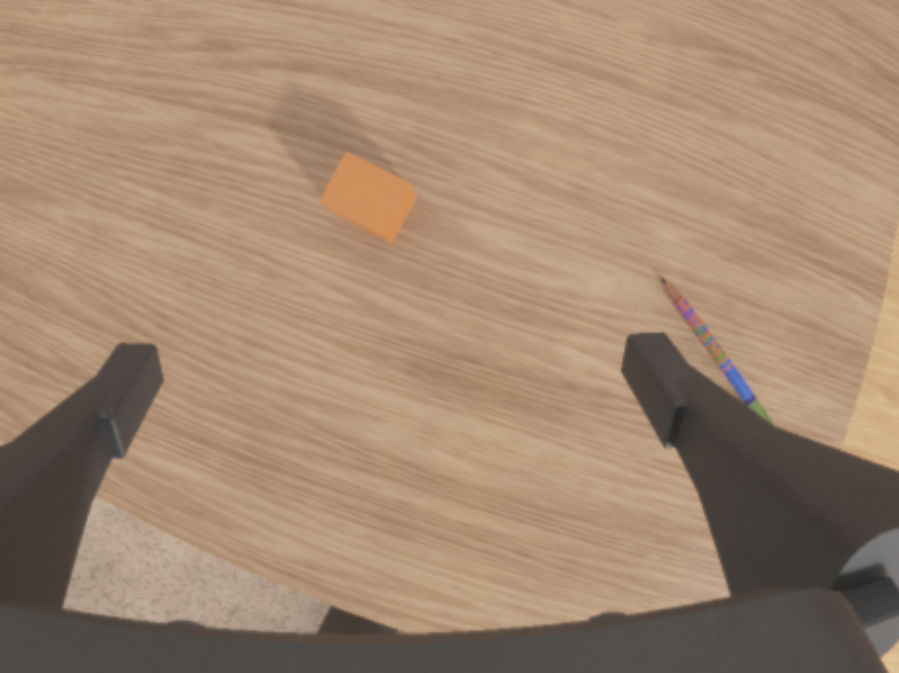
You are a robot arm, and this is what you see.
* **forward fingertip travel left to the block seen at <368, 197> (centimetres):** 18.0
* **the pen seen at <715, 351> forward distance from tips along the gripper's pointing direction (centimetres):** 15.0
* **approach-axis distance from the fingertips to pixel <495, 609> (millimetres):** 105
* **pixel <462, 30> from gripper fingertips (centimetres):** 26.2
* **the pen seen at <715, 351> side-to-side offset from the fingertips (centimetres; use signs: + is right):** +16.9
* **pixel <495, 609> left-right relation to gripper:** right
